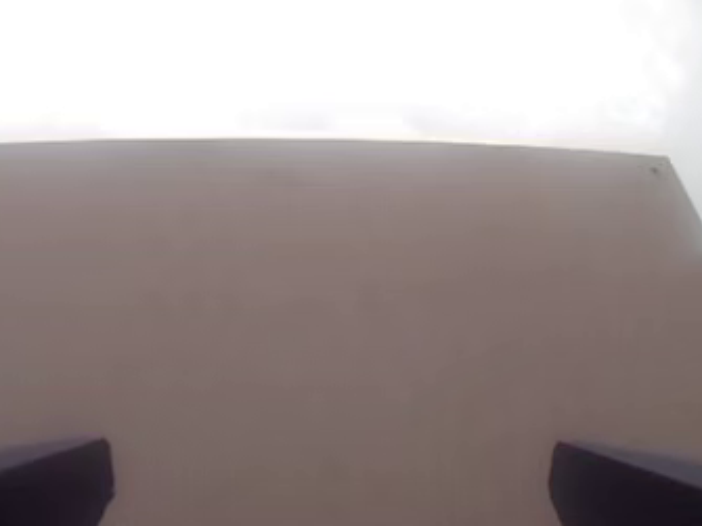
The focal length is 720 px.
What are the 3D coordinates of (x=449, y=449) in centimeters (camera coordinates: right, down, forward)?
(5.0, 9.5, 35.6)

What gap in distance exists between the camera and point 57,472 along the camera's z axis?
87 mm

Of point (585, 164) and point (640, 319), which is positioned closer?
point (640, 319)

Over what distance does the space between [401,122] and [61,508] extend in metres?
0.695

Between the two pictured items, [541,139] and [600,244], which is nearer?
[600,244]

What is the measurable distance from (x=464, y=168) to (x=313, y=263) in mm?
140

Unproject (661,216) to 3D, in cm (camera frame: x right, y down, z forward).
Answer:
(22.4, -3.4, 48.7)

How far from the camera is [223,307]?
0.403 metres

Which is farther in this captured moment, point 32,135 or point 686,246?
point 32,135

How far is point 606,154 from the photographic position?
52.8 centimetres

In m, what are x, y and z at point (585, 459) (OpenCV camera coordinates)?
(0.033, 0.028, 0.096)

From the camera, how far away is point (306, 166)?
19.09 inches

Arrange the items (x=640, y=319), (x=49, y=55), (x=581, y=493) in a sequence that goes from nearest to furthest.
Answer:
1. (x=581, y=493)
2. (x=640, y=319)
3. (x=49, y=55)

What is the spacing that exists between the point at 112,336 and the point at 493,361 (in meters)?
0.213

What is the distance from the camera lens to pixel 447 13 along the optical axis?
0.654 meters

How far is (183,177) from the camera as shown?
46.9 cm

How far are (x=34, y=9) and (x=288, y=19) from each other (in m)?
0.251

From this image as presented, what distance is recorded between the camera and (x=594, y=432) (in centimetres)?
36.9

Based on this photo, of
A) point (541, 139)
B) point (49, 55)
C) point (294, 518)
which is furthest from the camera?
point (541, 139)

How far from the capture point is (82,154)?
1.564 ft

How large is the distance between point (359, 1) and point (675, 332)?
0.414 meters

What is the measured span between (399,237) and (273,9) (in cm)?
31.4

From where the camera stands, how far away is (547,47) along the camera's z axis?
2.238 ft
